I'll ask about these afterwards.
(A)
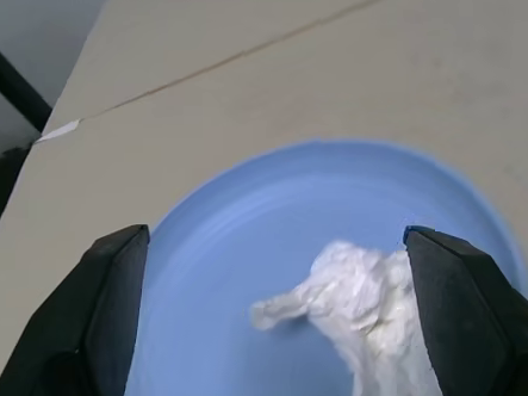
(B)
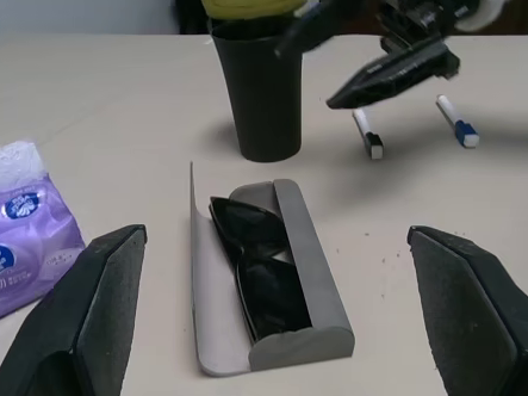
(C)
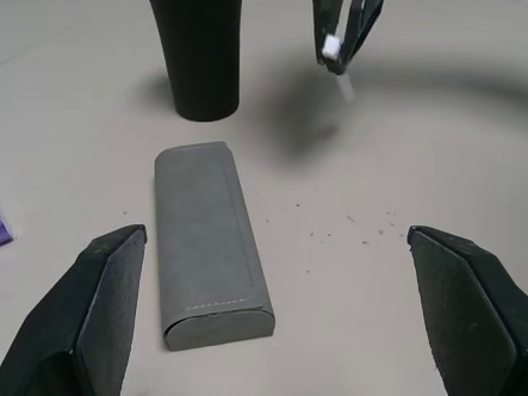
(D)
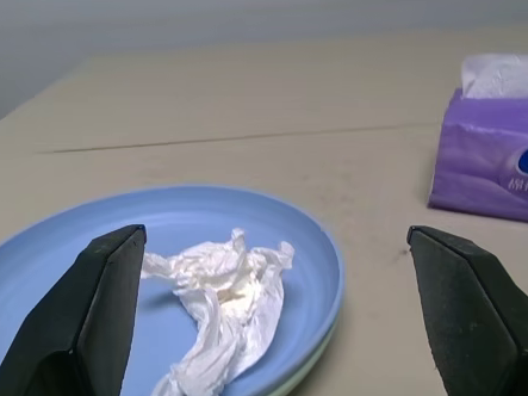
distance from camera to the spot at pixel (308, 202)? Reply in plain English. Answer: Maybe 0.348m.
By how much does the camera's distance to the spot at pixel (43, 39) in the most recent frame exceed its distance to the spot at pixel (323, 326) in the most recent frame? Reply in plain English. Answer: Around 1.198m deeper.
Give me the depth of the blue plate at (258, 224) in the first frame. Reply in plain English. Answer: 0.255m or so.
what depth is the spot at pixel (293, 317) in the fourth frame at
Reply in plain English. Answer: Maybe 0.207m.
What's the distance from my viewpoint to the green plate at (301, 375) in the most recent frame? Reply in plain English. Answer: About 0.176m from the camera.
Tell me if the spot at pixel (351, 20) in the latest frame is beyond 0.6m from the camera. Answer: yep
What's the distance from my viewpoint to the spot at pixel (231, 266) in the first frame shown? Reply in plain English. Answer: Approximately 0.247m.
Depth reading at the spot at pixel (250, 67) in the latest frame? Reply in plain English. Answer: Its depth is about 0.783m.
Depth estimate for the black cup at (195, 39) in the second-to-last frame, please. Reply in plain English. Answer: The camera is 0.362m from the black cup at (195, 39) in the second-to-last frame.
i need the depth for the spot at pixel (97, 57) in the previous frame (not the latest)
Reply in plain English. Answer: That's 0.525m.
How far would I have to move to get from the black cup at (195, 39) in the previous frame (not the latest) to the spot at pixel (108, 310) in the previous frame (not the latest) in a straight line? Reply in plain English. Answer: Around 0.306m, point to point.
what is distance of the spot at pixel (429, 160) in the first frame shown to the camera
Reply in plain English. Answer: Approximately 0.205m.
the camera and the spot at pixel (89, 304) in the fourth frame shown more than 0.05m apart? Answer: yep
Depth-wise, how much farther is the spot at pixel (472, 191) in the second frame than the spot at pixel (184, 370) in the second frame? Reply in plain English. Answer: Close to 0.114m.
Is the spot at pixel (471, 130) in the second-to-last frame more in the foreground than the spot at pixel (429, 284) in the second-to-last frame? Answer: nope
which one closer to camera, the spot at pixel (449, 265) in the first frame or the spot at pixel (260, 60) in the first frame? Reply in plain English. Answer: The nearer one is the spot at pixel (449, 265) in the first frame.
